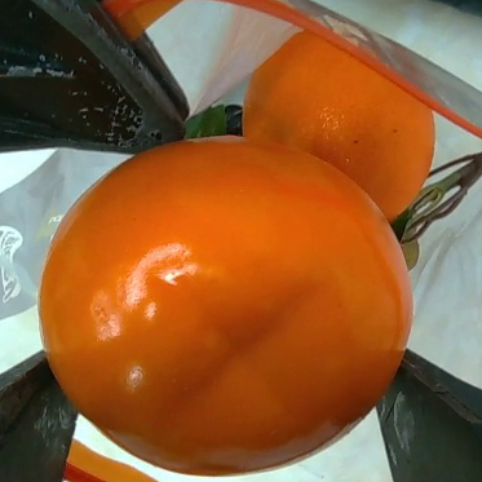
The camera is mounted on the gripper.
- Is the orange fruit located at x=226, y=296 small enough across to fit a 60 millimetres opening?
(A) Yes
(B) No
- B
